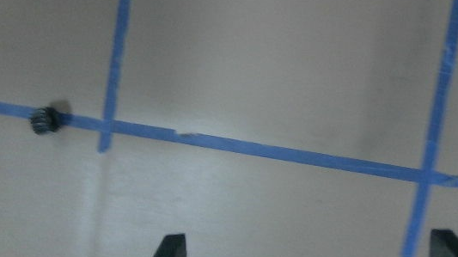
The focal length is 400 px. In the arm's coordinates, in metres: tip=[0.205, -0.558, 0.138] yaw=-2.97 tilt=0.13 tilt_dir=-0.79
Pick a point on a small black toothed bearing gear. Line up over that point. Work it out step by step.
Small black toothed bearing gear: at (45, 118)
Spot straight below the gripper: (307, 173)
Gap right in the picture ≈ -0.200 m
Gap up in the picture ≈ 0.045 m
Picture right, in the arm's axes = (cos(yaw), sin(yaw)) = (cos(-2.97), sin(-2.97)) = (-0.985, -0.171)
Picture up, in the arm's axes = (-sin(yaw), cos(yaw)) = (0.171, -0.985)
Move = gap right × picture right + gap up × picture up = -0.200 × (-0.985, -0.171) + 0.045 × (0.171, -0.985) = (0.205, -0.010) m
Goal = tip + move = (0.205, -0.558) + (0.205, -0.010) = (0.410, -0.568) m
Distance to move = √(0.205² + (-0.010)²) = 0.205 m
Lined up to begin with (within 0.02 m)? 0.205 ≥ 0.02, so no
